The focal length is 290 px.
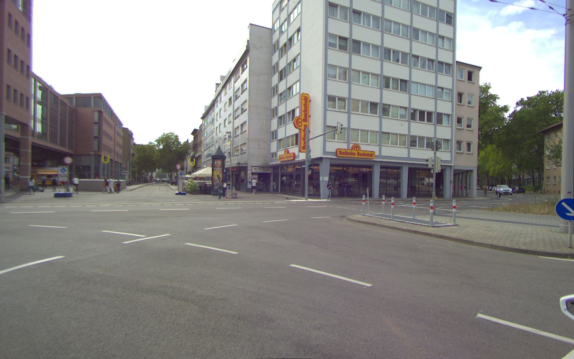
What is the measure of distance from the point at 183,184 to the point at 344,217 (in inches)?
1040

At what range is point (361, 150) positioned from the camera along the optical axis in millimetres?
29129

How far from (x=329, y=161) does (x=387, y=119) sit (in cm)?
742

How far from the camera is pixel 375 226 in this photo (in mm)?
11341

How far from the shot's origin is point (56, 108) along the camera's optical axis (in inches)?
2232

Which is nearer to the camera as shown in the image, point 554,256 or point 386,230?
point 554,256

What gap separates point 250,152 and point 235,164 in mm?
2534

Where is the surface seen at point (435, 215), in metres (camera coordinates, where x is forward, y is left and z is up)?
(15.12, -7.49, -1.68)

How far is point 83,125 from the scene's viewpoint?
67539 millimetres

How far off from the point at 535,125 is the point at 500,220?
226ft

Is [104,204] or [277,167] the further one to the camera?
[277,167]

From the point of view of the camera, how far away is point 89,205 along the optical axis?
16636mm

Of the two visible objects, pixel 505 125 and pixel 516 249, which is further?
pixel 505 125

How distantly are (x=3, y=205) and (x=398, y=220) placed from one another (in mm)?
20373

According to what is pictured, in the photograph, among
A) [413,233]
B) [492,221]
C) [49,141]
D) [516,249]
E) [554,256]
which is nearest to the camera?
[554,256]

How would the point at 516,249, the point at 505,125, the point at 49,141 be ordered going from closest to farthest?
the point at 516,249 → the point at 49,141 → the point at 505,125

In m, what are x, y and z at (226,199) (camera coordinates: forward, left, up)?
(23.97, 5.13, -1.39)

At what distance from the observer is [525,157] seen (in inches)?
2629

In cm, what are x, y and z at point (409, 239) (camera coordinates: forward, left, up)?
(878, -359, -165)

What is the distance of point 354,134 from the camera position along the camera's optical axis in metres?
29.3

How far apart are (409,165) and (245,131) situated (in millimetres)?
21322

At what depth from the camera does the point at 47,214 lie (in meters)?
11.8

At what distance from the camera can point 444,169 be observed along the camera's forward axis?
34826 millimetres
